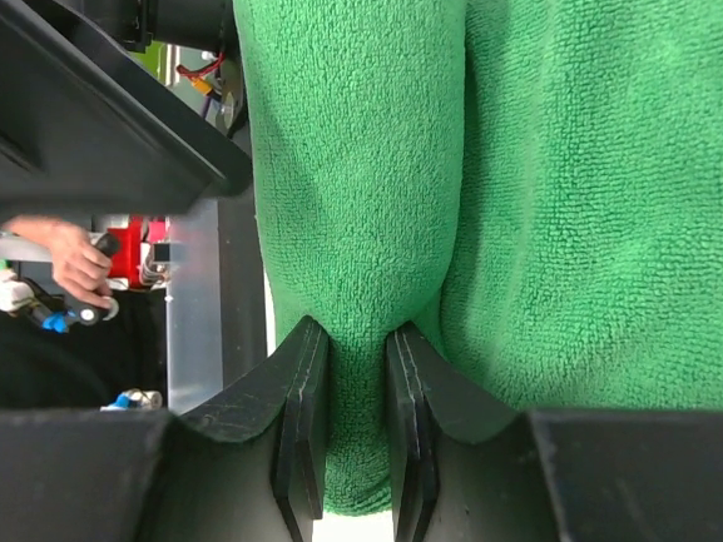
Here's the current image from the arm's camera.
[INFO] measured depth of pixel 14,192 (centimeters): 10.3
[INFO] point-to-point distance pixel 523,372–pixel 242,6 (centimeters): 11.4
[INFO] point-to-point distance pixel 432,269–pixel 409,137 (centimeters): 3.5
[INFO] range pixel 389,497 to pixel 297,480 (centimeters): 7.9
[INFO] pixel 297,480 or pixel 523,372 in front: pixel 297,480
